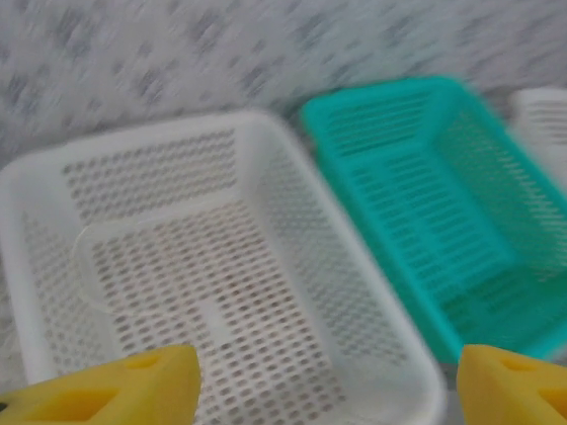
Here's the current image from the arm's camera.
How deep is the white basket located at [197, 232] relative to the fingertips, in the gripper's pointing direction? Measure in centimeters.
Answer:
Approx. 32.6 cm
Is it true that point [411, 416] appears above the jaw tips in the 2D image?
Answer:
No
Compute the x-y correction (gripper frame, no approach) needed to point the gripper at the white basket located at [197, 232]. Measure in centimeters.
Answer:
14.6 cm to the left and 13.5 cm down
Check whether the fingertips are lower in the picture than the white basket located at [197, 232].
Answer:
Yes
